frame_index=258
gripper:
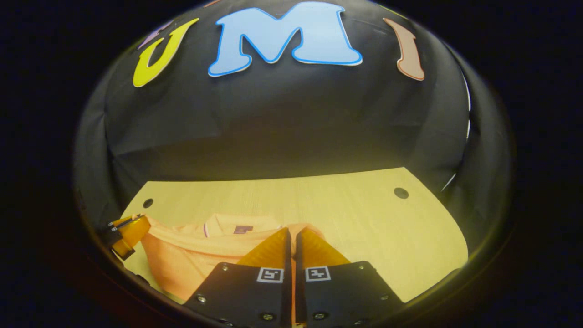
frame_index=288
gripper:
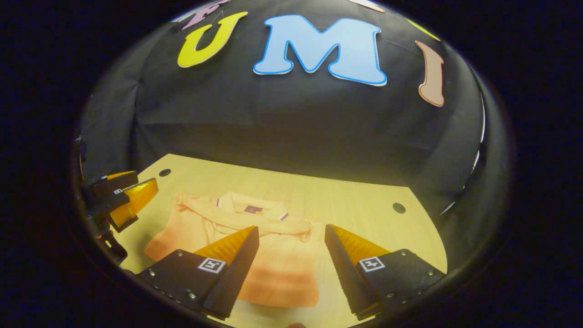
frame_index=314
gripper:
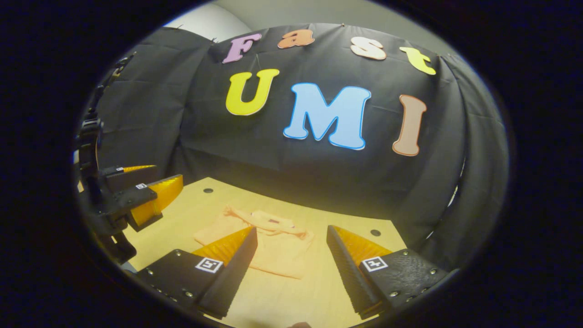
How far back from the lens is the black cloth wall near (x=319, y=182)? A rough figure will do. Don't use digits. Sixty-three centimetres
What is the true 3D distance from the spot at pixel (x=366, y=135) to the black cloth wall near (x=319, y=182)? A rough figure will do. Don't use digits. Thirty centimetres
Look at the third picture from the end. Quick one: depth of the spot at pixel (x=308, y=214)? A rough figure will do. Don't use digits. Thirty-one centimetres
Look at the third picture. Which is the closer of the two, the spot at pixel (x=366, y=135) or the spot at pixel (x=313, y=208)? The spot at pixel (x=366, y=135)
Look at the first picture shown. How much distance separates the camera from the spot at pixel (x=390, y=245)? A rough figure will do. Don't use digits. Twenty centimetres
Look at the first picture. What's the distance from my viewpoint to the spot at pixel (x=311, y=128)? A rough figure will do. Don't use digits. Thirty-four centimetres
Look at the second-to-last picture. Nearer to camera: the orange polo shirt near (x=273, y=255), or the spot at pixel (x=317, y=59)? The orange polo shirt near (x=273, y=255)
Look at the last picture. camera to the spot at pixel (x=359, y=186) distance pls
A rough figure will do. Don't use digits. Fifty-nine centimetres
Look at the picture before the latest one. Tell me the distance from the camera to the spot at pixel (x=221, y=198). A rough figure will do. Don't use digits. Thirty-three centimetres
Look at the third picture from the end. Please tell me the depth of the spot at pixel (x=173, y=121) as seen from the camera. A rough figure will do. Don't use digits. Twenty-eight centimetres
